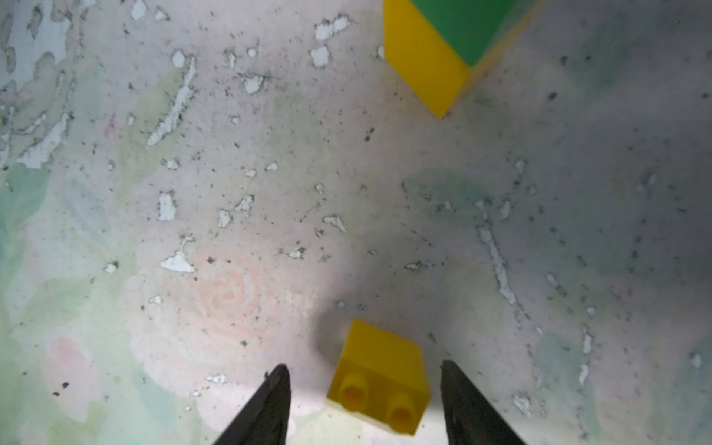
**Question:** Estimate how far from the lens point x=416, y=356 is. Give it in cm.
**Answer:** 9.9 cm or so.

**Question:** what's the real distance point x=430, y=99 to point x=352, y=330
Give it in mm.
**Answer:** That's roughly 87 mm.

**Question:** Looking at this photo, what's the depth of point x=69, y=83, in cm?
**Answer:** The camera is 11.4 cm from point x=69, y=83.

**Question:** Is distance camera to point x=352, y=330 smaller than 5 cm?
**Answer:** Nope.

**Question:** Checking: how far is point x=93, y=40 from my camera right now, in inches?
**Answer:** That's 4.4 in.

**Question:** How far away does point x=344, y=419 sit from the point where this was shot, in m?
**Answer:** I'd say 0.115 m.

